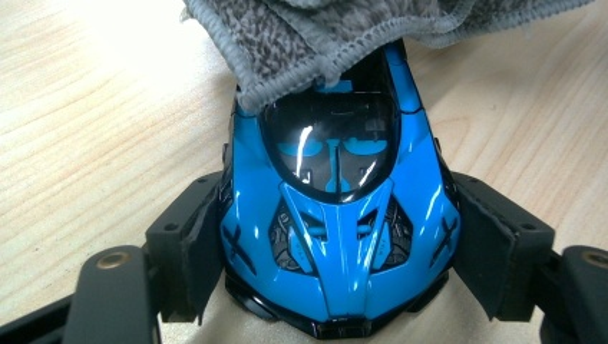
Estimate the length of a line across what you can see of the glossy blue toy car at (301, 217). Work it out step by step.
Real size: about 6.0 cm
Opposite edges: (224, 246), (444, 165)
Apparent size = sqrt((444 - 224)^2 + (246 - 165)^2) = 234 px
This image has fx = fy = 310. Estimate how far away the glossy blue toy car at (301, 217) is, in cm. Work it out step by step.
Depth = focal length * real size / apparent size = 310 * 6.0 / 234 = 7.9 cm
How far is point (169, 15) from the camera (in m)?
0.167
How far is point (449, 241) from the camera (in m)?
0.077
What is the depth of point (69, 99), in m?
0.136
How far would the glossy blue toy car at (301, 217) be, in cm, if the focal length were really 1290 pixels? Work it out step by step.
Depth = focal length * real size / apparent size = 1290 * 6.0 / 234 = 33.1 cm
